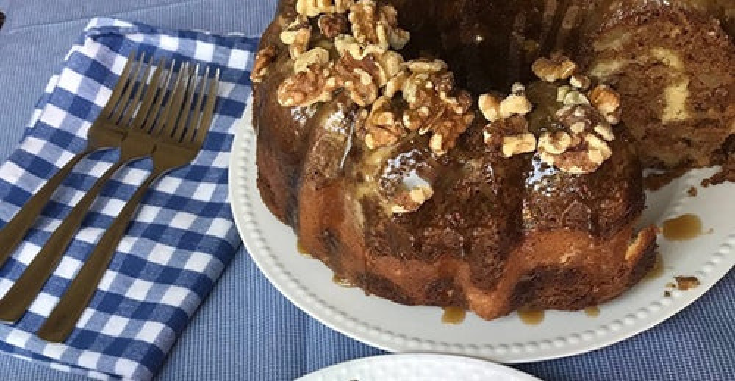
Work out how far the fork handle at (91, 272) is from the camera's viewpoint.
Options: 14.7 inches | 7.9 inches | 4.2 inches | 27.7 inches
27.7 inches
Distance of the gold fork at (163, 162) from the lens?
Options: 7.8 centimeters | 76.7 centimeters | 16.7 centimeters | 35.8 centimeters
76.7 centimeters
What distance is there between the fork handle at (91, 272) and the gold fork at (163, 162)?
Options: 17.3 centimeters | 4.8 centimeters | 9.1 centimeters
9.1 centimeters
